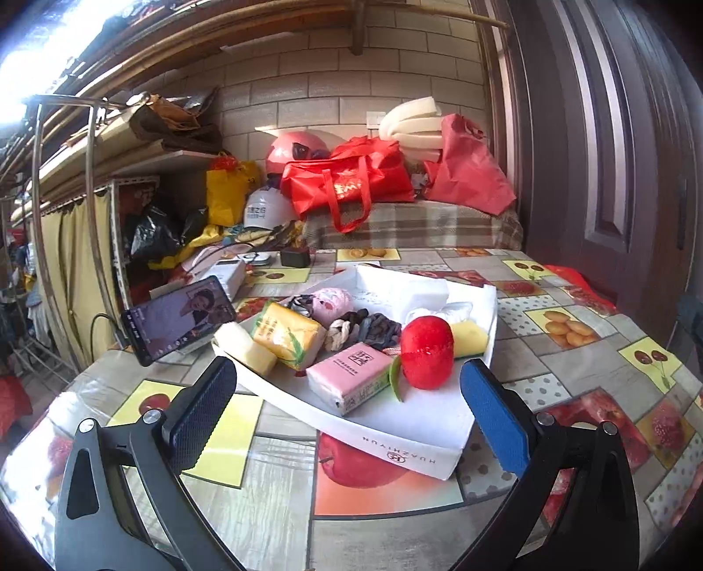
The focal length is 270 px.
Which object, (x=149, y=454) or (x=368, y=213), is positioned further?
(x=368, y=213)

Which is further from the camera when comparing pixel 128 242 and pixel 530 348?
pixel 128 242

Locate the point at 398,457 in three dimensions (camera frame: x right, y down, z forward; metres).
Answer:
(0.035, 0.117, 0.158)

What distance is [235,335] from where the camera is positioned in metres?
0.222

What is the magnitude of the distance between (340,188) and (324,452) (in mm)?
722

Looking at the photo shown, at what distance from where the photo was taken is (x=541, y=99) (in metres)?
0.583

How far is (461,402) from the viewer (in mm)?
217

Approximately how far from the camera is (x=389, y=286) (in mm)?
422

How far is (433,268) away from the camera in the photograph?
59.1 centimetres

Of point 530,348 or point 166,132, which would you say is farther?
point 166,132

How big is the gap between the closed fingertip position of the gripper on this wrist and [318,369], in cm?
11.0

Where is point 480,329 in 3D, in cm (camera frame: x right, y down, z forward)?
(15.9, 5.0, 29.5)

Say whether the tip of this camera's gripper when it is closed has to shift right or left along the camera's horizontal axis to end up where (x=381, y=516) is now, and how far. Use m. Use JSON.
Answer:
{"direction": "right", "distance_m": 0.022}

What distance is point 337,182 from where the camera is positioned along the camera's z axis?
773 millimetres

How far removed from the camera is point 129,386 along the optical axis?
0.218 meters

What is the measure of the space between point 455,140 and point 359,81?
564 millimetres

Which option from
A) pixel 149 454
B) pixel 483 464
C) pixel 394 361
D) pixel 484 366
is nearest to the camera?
pixel 149 454

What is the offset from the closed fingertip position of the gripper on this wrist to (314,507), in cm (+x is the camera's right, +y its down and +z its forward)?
(-2.2, 11.0, 0.3)

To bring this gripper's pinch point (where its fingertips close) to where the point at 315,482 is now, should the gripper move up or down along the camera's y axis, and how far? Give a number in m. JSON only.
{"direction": "down", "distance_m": 0.102}

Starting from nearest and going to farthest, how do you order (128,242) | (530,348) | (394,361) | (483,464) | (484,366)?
(484,366) → (483,464) → (394,361) → (530,348) → (128,242)

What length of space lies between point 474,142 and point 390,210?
0.377 m

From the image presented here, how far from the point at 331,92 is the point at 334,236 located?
692mm

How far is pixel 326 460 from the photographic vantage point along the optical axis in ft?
0.567

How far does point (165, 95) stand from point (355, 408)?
1.633 meters

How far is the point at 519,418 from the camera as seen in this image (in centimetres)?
6.4

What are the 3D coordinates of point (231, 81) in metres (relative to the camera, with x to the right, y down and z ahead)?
(-0.545, -0.965, 0.910)

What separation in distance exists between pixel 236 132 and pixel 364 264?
926 mm
